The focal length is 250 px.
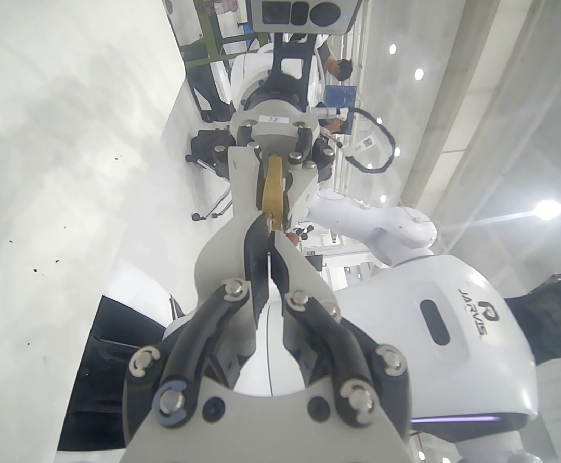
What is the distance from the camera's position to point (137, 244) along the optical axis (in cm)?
127.5

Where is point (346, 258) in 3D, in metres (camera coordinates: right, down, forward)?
(1.417, 0.580, 5.406)

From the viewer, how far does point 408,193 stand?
214.37 inches

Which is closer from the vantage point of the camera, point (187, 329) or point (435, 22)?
point (187, 329)

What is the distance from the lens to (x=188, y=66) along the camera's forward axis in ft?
5.233

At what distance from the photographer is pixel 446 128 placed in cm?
416.7

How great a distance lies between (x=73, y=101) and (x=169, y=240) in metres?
1.490

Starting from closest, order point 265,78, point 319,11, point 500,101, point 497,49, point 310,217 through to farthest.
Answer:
1. point 319,11
2. point 265,78
3. point 310,217
4. point 497,49
5. point 500,101

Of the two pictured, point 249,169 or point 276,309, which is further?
point 276,309

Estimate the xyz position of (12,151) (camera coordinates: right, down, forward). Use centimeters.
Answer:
(-20.3, -6.1, 17.0)

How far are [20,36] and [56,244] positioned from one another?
0.577 ft

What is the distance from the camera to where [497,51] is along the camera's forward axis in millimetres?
3150

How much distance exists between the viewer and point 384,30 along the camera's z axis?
4454mm

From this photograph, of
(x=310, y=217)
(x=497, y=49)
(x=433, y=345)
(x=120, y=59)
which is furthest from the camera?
(x=497, y=49)

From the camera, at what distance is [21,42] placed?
0.176 m

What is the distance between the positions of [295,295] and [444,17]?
5261 millimetres

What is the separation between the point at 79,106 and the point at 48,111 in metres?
0.043

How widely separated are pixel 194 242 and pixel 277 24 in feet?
6.568

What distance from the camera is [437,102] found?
4234 mm

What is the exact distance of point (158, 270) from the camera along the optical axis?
1.441m

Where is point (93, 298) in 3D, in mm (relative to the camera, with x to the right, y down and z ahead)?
(-186, 67, 236)

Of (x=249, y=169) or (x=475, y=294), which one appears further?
(x=475, y=294)

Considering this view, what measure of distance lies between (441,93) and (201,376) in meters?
5.414
